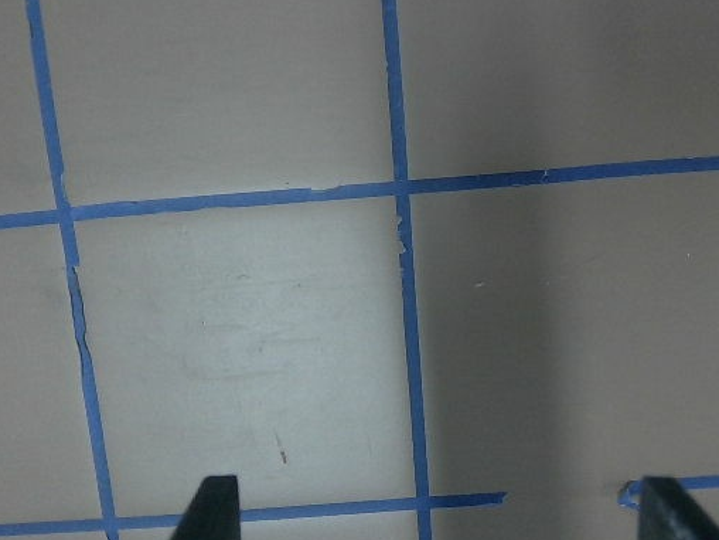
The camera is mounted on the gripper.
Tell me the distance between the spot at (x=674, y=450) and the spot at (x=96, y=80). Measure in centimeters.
My estimate is 49.7 centimeters.
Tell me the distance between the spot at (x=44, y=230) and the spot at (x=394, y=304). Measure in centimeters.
My estimate is 25.3 centimeters.
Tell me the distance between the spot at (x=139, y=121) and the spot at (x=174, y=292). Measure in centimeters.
My estimate is 12.2 centimeters.
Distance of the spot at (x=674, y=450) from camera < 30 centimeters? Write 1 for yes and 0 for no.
0
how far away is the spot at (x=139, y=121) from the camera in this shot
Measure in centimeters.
Depth: 45.9 centimeters.
